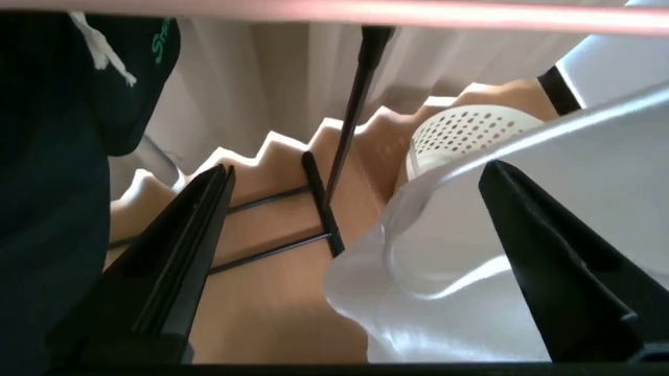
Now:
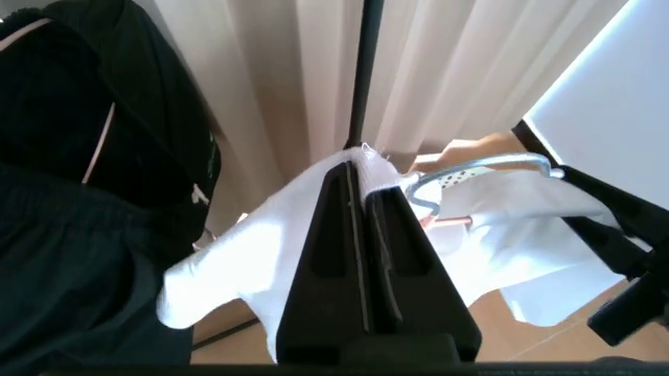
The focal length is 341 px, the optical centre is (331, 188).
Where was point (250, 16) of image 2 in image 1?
out of view
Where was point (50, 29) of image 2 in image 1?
out of view
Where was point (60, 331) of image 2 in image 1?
out of view
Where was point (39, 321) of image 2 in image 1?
out of view
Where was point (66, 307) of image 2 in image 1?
out of view
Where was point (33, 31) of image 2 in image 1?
out of view
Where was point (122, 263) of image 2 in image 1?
out of view
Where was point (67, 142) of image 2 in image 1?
out of view
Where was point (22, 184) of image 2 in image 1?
out of view
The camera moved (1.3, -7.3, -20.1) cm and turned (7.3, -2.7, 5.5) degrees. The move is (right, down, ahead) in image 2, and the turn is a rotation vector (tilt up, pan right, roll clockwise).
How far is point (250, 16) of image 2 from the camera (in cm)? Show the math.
In image 1: out of view, so can't triangulate
Estimated depth ≈ 56.7 cm
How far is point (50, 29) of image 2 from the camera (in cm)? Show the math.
In image 1: out of view, so can't triangulate
Estimated depth ≈ 28.9 cm
